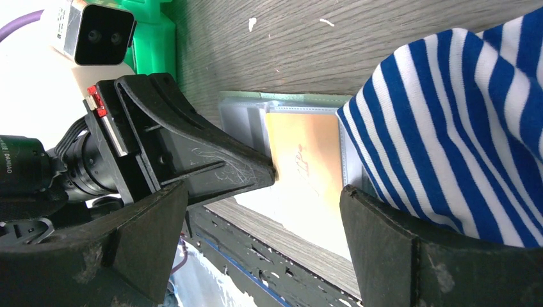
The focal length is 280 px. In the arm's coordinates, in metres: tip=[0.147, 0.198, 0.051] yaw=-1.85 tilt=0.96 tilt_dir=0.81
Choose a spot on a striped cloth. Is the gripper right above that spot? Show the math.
Striped cloth: at (442, 116)
Where the gripper would land: (307, 170)
Error right in the picture ≈ 0.069 m
Error up in the picture ≈ 0.057 m
Picture right, in the arm's axes = (cos(yaw), sin(yaw)) = (cos(-1.85), sin(-1.85)) = (-0.276, -0.961)
Picture up, in the arm's axes = (-sin(yaw), cos(yaw)) = (0.961, -0.276)
Move = error right × picture right + error up × picture up = 0.069 × (-0.276, -0.961) + 0.057 × (0.961, -0.276) = (0.036, -0.082) m
Goal = tip + move = (0.147, 0.198) + (0.036, -0.082) = (0.183, 0.116) m
Distance to move = √(0.036² + (-0.082)²) = 0.090 m
Lined up (within 0.02 m)? 0.090 ≥ 0.02, so no
